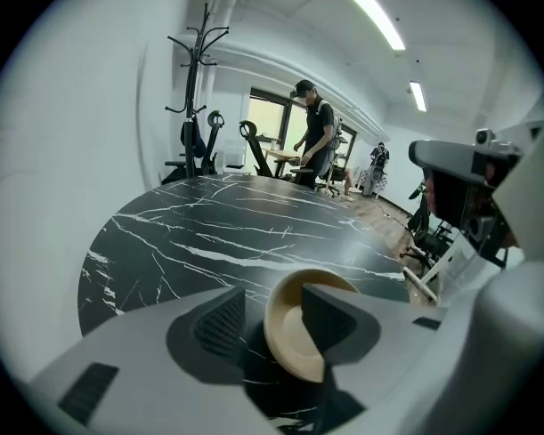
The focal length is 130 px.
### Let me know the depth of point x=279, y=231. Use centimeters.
30.7 centimeters

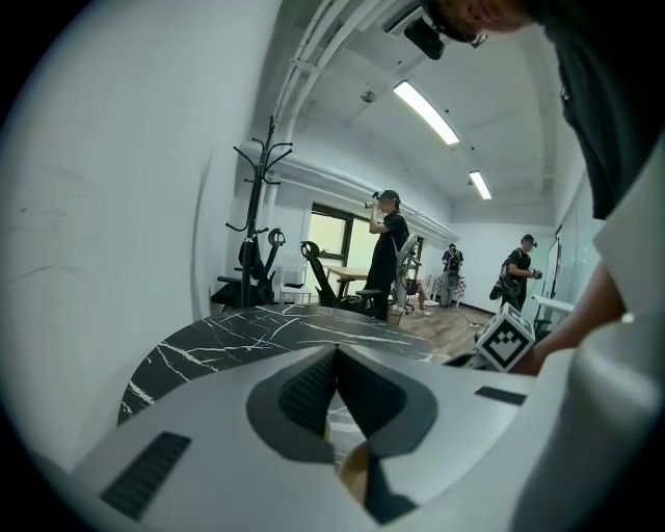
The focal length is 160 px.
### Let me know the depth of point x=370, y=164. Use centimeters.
263.1 centimeters

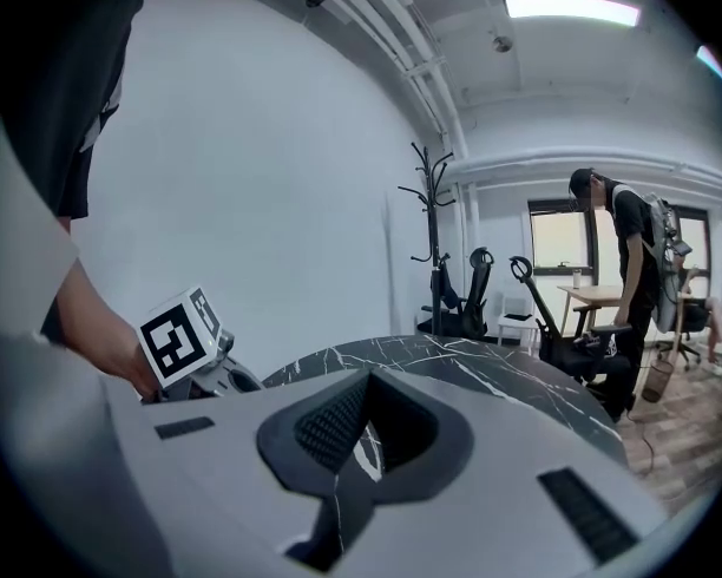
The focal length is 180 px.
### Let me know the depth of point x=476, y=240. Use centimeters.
170.8 centimeters

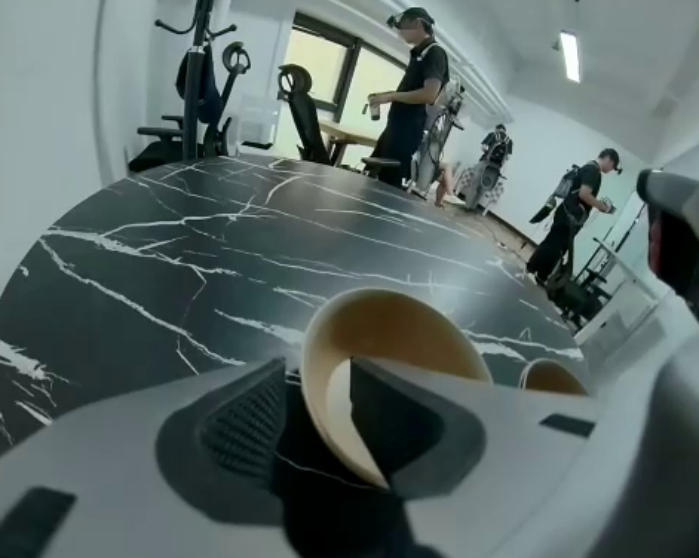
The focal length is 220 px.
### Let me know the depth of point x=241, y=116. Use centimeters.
148.2 centimeters

